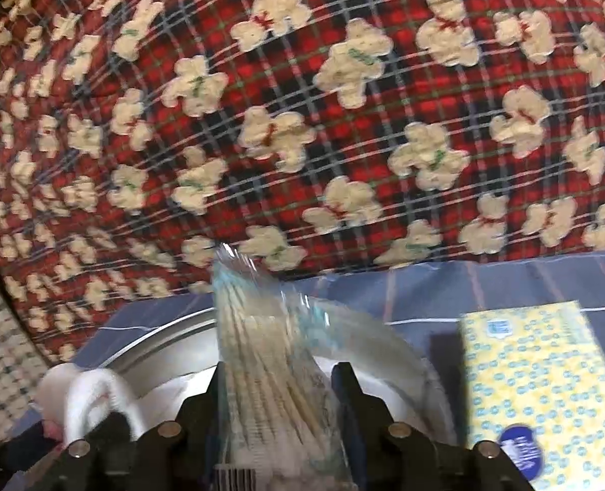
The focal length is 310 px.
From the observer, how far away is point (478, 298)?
252mm

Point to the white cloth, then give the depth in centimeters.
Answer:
[87, 397], 10.4 centimeters

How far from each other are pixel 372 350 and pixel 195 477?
0.15 meters

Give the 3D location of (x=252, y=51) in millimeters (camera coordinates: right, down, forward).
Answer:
(-43, -185, 247)

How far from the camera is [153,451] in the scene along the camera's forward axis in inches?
2.22

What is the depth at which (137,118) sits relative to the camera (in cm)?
30.0

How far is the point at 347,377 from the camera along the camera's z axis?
9.5 centimetres

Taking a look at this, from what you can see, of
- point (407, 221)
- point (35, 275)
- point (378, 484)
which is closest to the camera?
point (378, 484)

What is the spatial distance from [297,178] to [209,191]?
0.330ft

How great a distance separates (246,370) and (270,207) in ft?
0.83

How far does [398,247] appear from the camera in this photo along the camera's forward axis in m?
0.33

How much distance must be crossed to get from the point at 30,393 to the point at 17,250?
17.16 inches

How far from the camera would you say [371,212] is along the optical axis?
0.31 m

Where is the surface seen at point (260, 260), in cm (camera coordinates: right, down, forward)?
(-5.0, 1.8, 36.8)

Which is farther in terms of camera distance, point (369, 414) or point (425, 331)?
point (425, 331)

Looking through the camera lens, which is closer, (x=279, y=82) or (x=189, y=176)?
(x=279, y=82)

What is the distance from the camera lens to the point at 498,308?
234mm

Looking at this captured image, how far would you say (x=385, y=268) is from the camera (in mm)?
342

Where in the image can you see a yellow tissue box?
(544, 397)
